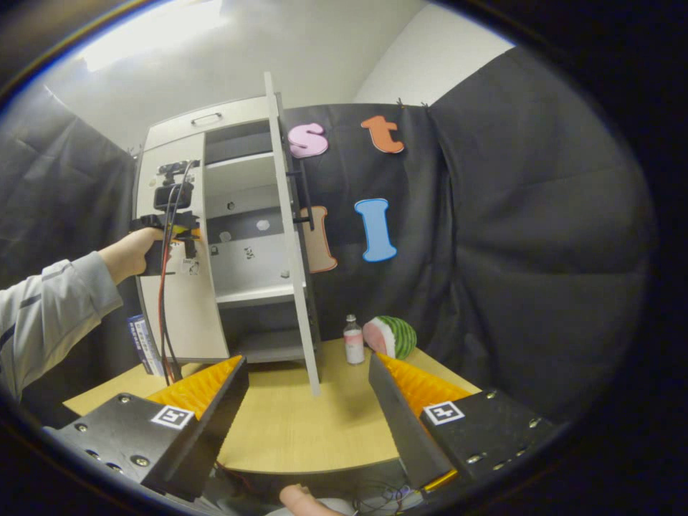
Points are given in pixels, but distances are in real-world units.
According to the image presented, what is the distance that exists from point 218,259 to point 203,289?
0.341 meters

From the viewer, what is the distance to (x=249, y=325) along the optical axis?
3.068 feet

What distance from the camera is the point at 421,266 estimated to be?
110.5 centimetres

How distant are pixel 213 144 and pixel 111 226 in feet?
2.814

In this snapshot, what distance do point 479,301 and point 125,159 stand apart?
2295 mm

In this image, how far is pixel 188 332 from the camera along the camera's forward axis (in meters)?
0.544

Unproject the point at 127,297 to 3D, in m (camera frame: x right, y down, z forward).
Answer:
(-1.161, 0.245, 0.825)

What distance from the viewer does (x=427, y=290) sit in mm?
1137

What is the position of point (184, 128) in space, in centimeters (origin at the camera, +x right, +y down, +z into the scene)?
(-53.3, -53.5, 54.5)

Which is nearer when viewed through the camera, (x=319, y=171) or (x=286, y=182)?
(x=286, y=182)

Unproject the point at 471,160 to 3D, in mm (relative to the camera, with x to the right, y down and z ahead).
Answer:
(647, -533, 909)

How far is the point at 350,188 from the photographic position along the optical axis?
1.042 meters

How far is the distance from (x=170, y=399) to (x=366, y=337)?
0.913m

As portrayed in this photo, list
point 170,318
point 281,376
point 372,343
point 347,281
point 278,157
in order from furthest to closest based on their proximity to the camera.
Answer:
point 347,281
point 372,343
point 281,376
point 170,318
point 278,157

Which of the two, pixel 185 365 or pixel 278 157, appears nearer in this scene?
pixel 278 157

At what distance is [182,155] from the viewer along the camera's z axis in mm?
543

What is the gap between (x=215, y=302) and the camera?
0.568 metres

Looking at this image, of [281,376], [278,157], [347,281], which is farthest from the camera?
[347,281]

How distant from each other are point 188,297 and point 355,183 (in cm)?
89.0

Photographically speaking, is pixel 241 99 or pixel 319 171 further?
pixel 319 171

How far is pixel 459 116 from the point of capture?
875 mm

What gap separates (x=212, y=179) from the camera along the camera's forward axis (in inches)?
26.18

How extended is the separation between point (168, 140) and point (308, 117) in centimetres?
76.5
